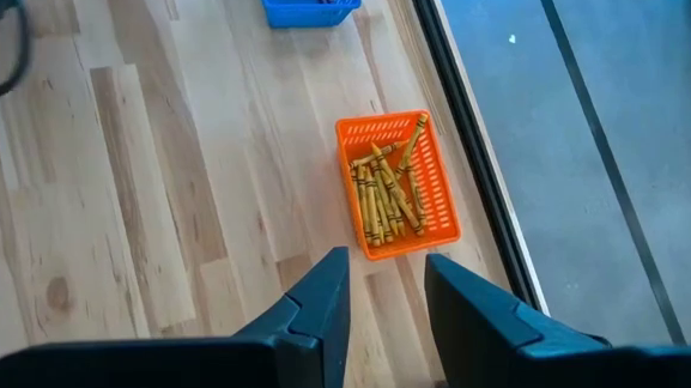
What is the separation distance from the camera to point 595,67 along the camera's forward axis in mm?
1865

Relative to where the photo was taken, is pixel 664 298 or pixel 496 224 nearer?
pixel 496 224

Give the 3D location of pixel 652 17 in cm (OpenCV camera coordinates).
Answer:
(167.3, -96.4, 205.9)

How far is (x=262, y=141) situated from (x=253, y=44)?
4.81 inches

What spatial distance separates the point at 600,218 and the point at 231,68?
1.767 m

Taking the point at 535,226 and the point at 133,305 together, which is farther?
the point at 535,226

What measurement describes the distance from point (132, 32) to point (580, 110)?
1.900 m

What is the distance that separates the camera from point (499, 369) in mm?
63

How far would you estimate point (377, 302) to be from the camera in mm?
440

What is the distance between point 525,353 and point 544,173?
5.866ft

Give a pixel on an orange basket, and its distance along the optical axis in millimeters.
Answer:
(396, 189), 459 millimeters

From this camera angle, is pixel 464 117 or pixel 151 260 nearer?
pixel 151 260

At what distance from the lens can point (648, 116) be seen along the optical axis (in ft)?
6.185

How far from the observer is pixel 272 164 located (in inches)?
17.47

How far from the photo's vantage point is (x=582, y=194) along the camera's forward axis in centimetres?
166.9

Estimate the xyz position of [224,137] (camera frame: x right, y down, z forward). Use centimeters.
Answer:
(-13.4, -6.3, 43.6)

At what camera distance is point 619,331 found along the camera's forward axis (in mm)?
1564

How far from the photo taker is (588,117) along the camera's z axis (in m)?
1.777
